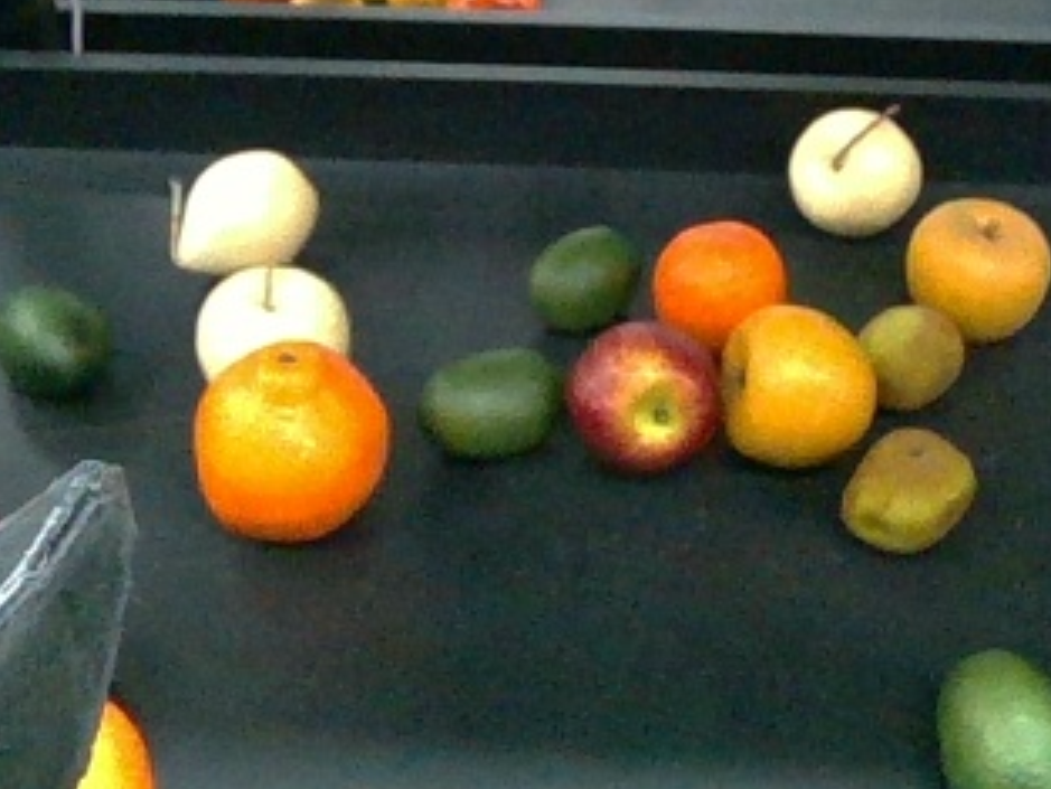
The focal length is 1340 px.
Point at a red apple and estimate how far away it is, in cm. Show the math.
Pixel: (639, 394)
Edges: (590, 342), (700, 451)
Size in the image = sqrt((700 - 590)^2 + (451 - 342)^2) = 155 px
Physical size: about 7.9 cm
Distance from the camera = focal length * physical size / size in the image = 1340 * 7.9 / 155 = 68.3 cm
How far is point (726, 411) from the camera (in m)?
0.703
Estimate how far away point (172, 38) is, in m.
1.088
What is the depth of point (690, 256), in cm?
78.3
